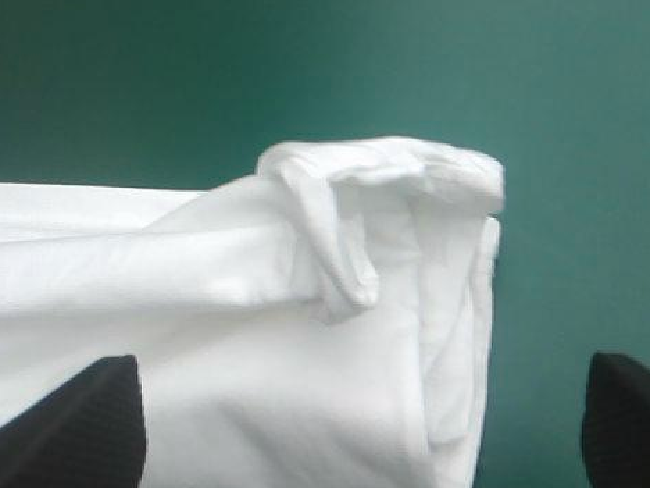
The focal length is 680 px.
Between the spot at pixel 629,332 and the spot at pixel 513,24, the more distant from the lens is the spot at pixel 513,24.
Between the spot at pixel 150,376 and the spot at pixel 292,132, the more distant from the lens is the spot at pixel 292,132.
Between the spot at pixel 27,434 and the spot at pixel 517,301, the more distant from the lens is the spot at pixel 517,301.
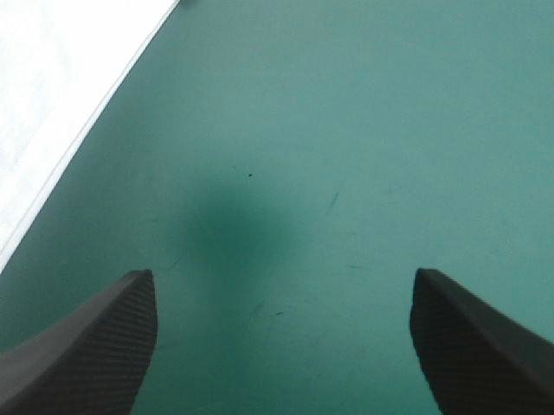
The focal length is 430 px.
Between the spot at pixel 469,382 and the spot at pixel 153,211, the more distant from the lens is the spot at pixel 153,211.
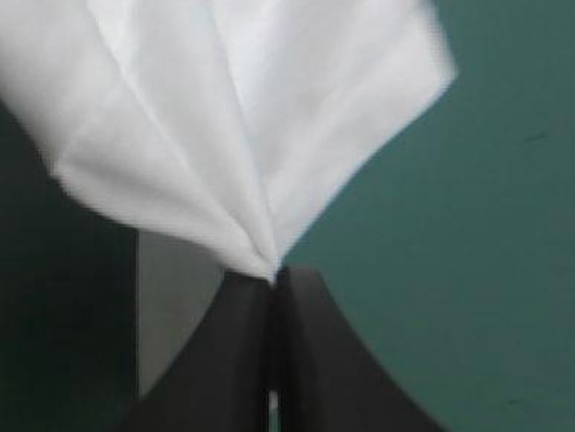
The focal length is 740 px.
Between the spot at pixel 377,411 and the spot at pixel 477,236, the more distant from the lens is the spot at pixel 477,236.
